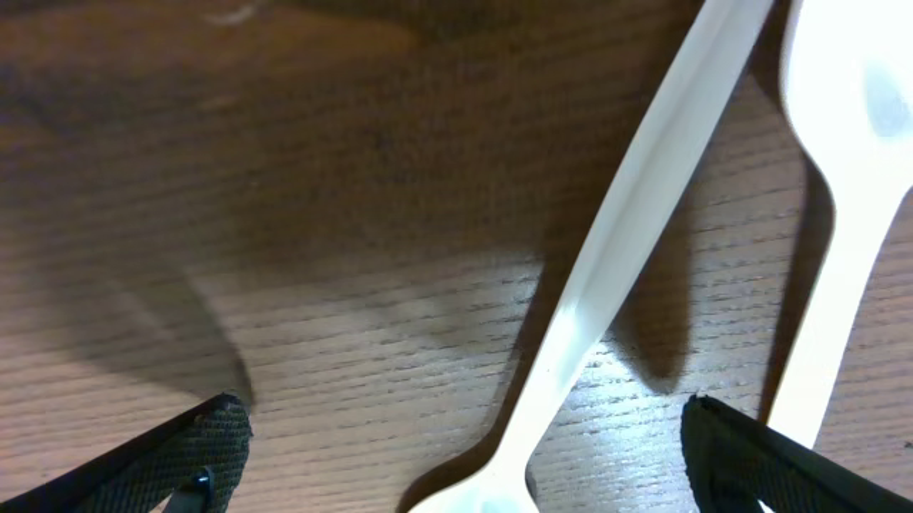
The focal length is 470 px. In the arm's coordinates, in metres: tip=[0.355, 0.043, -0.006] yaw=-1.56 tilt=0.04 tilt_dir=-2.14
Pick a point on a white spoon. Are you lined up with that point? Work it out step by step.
White spoon: at (666, 147)
Where the gripper would land: (454, 394)
Gap right in the image ≈ 0.035 m
Gap up in the image ≈ 0.056 m
Image right, in the arm's axes = (cos(yaw), sin(yaw)) = (cos(-1.56), sin(-1.56)) = (0.011, -1.000)
Image up, in the arm's axes = (-sin(yaw), cos(yaw)) = (1.000, 0.011)
Move = gap right * image right + gap up * image up = 0.035 * (0.011, -1.000) + 0.056 * (1.000, 0.011) = (0.056, -0.034) m
New position = tip + move = (0.355, 0.043) + (0.056, -0.034) = (0.411, 0.009) m
Length of the move = sqrt(0.056^2 + (-0.034)^2) = 0.066 m
Lined up (within 0.02 m)? 0.066 >= 0.02, so no
